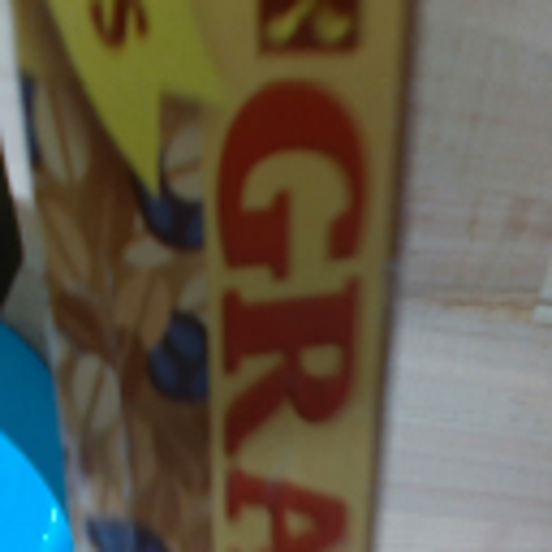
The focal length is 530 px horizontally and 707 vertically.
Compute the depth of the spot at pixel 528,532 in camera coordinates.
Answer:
~0.238 meters.
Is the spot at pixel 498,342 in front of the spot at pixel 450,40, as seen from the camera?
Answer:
No.
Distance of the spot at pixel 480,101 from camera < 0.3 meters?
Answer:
Yes.
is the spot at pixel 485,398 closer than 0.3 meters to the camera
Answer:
Yes.
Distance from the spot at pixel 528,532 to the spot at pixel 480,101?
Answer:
~0.151 meters.
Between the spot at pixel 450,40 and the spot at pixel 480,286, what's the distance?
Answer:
~0.068 meters.
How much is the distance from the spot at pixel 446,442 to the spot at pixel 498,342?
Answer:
~0.037 meters.
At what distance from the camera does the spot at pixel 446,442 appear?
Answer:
~0.215 meters.
